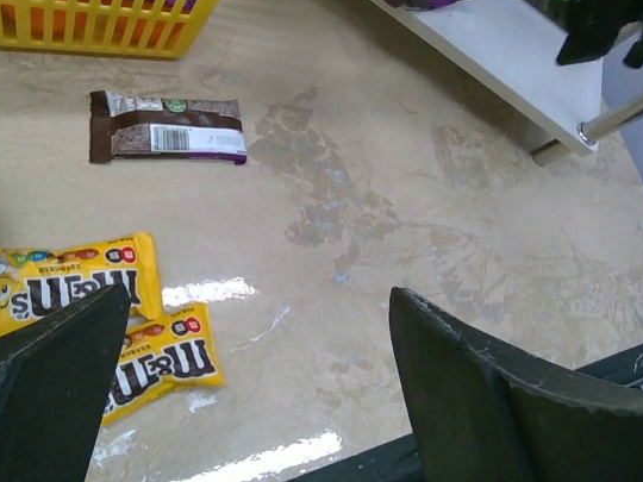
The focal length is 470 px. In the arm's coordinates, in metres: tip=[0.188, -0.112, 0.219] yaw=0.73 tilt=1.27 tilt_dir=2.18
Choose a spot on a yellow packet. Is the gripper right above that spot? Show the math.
Yellow packet: pixel (168, 352)
Spot straight below the gripper: (164, 358)
Error right in the image ≈ 0.003 m
Error up in the image ≈ 0.004 m
Image right, in the arm's axes = (cos(yaw), sin(yaw)) = (cos(0.73), sin(0.73)) = (0.745, 0.667)
Image up, in the arm's axes = (-sin(yaw), cos(yaw)) = (-0.667, 0.745)
Move = error right × image right + error up × image up = 0.003 × (0.745, 0.667) + 0.004 × (-0.667, 0.745) = (0.000, 0.005) m
Goal = tip + move = (0.188, -0.112) + (0.000, 0.005) = (0.188, -0.107) m
Length of the move = √(0.000² + 0.005²) = 0.005 m
Lined up (within 0.02 m)? 0.005 < 0.02, so yes
